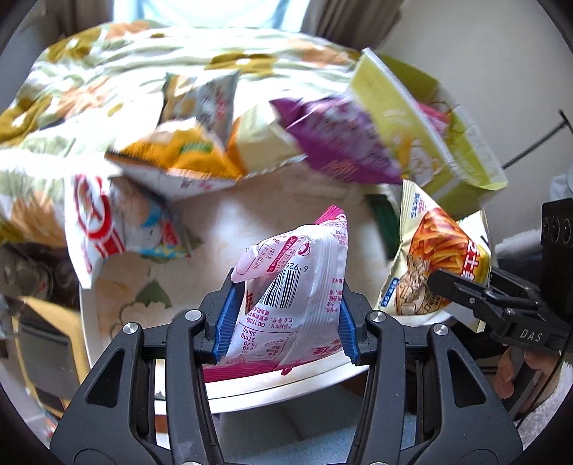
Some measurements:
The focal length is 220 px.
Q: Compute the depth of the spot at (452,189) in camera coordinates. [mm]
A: Roughly 218 mm.
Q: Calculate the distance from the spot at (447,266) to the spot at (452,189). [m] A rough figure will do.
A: Roughly 0.14 m.
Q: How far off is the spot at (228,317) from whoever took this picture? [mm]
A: Roughly 80 mm.
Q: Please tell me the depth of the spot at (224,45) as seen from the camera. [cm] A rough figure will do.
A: Roughly 66 cm.
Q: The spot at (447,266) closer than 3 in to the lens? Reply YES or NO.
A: NO.
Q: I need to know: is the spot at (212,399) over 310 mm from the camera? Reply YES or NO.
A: NO.
